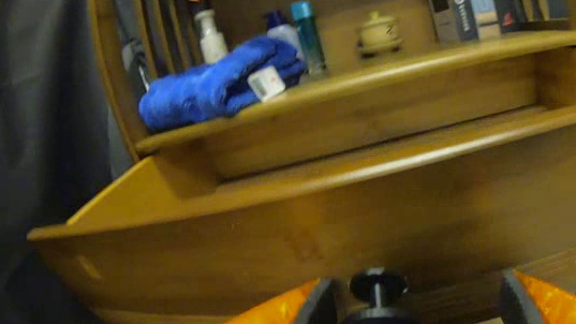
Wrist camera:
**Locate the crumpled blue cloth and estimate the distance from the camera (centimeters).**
(212, 86), 35.2 centimetres

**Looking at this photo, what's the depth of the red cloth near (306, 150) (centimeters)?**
Red cloth not found

